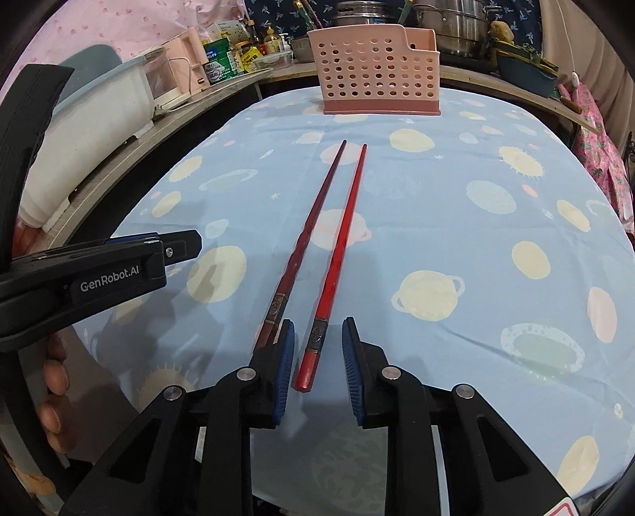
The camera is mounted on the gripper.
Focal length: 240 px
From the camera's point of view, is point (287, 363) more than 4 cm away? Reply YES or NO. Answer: YES
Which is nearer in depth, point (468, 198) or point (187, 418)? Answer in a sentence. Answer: Point (187, 418) sits closer.
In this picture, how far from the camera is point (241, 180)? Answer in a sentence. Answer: The camera is 24.7 cm from point (241, 180).
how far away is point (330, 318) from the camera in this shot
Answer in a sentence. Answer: It's about 13.5 cm away.
